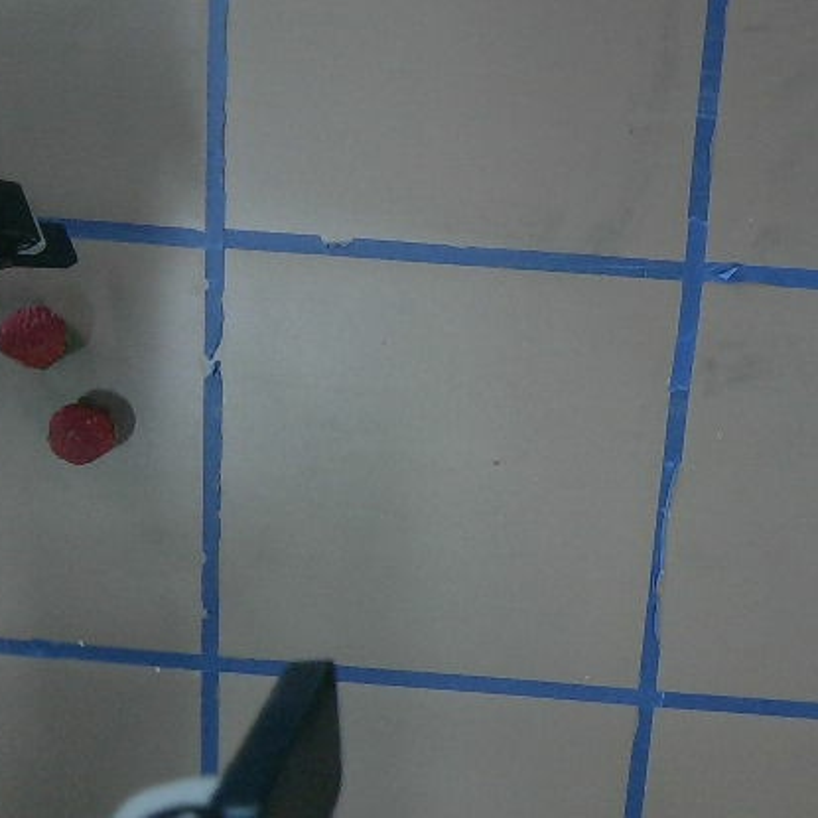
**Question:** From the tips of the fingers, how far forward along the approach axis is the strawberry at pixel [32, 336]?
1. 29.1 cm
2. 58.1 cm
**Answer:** 1.

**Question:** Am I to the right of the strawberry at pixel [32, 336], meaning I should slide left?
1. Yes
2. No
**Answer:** 1.

